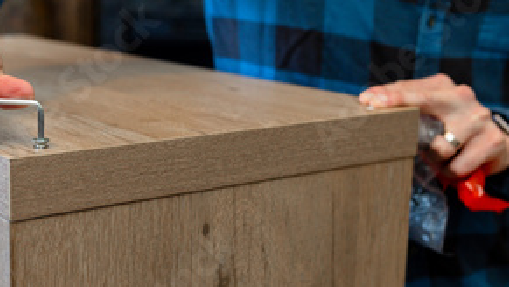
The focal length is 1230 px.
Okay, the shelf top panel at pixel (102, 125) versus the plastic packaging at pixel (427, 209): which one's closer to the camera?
It looks like the shelf top panel is nearer.
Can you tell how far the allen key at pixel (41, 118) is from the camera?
Roughly 87.7 cm from the viewpoint.
